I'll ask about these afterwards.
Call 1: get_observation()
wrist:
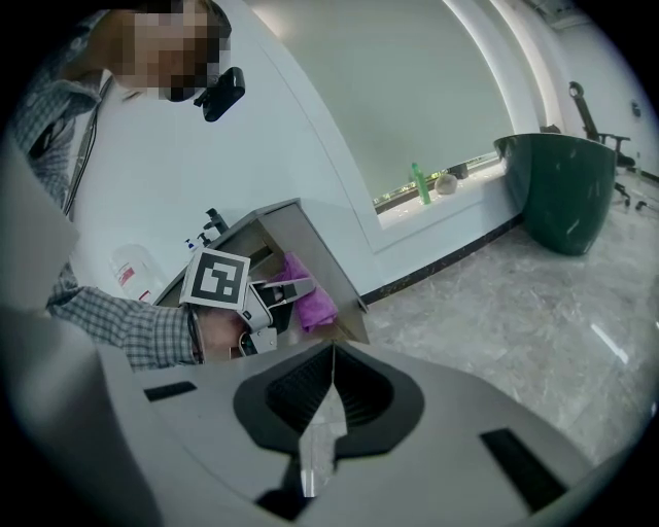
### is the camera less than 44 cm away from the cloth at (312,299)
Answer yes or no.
Yes

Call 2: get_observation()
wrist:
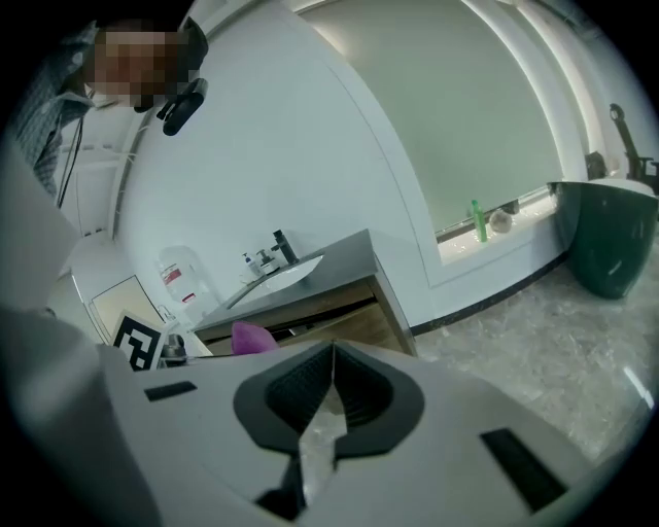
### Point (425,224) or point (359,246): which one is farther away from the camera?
point (425,224)

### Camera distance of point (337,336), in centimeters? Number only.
35.7

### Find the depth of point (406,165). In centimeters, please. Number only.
59.2

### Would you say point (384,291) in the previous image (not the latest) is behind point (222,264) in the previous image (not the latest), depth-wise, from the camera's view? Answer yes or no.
Yes

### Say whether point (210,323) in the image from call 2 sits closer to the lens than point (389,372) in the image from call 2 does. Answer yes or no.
No

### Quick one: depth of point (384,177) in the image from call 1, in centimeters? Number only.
81.2

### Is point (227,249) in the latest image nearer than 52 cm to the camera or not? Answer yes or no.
No

